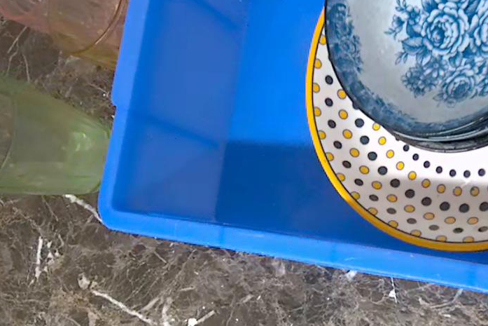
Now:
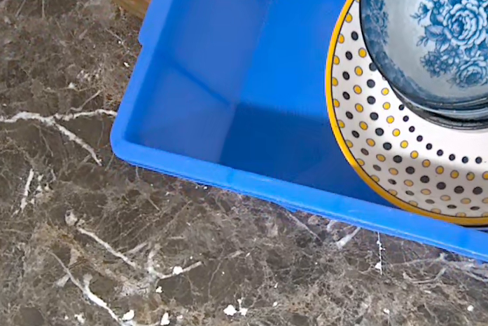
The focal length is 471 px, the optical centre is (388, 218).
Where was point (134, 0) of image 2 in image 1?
[104, 57]
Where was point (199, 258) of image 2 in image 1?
[212, 307]
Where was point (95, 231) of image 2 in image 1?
[108, 292]
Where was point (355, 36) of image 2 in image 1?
[329, 63]
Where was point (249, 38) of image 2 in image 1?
[228, 72]
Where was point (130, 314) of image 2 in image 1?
out of view
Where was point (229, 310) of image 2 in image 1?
out of view
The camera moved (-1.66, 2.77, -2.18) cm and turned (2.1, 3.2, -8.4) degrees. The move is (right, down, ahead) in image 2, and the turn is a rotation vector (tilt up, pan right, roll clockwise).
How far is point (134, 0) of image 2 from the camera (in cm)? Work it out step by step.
In image 1: (104, 57)
Lens distortion: small, but non-square pixels can throw off triangulation
Depth by eye ≈ 37.2 cm
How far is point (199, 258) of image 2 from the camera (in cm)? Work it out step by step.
In image 1: (212, 307)
Lens distortion: small, but non-square pixels can throw off triangulation
Depth by eye ≈ 40.0 cm
